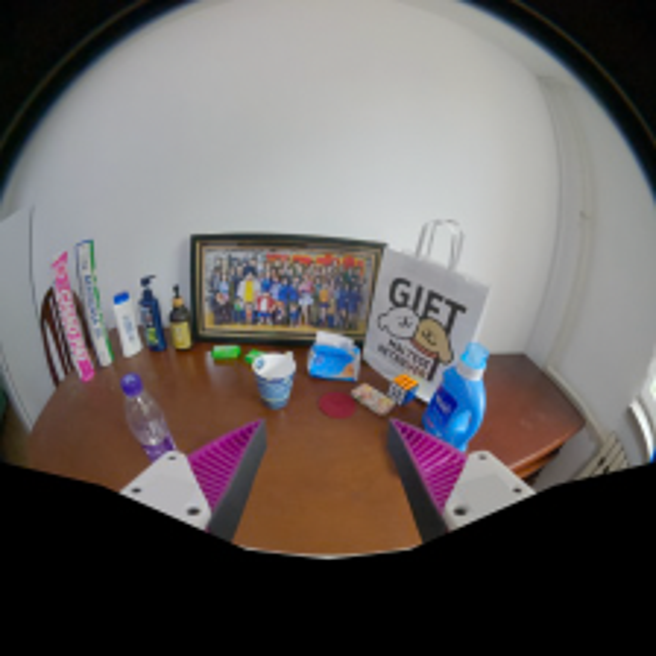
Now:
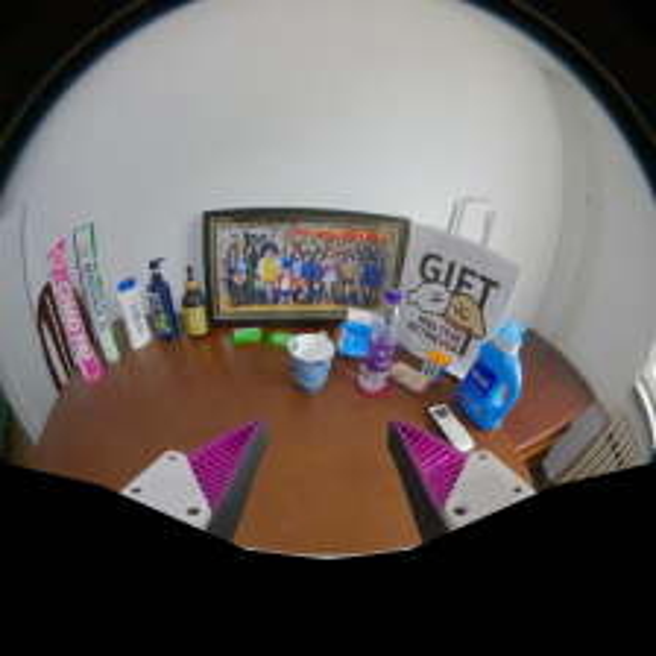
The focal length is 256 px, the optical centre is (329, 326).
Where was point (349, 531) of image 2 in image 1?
[287, 537]
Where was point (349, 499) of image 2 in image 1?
[292, 508]
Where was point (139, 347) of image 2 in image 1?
[129, 355]
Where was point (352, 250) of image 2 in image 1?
[329, 275]
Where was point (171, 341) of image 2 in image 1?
[159, 352]
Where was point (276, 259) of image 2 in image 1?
[256, 281]
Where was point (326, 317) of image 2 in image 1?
[301, 339]
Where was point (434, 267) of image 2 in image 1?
[403, 292]
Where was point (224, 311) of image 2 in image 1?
[207, 328]
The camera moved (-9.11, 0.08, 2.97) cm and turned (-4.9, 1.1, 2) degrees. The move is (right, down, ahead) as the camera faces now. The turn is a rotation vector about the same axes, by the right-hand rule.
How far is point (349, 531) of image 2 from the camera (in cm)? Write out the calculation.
Same point in image 1: (287, 537)
Lens distortion: too large to triangulate
Estimated depth ≈ 28.9 cm
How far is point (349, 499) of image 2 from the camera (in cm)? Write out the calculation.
Same point in image 1: (292, 508)
Lens distortion: too large to triangulate
Estimated depth ≈ 34.2 cm
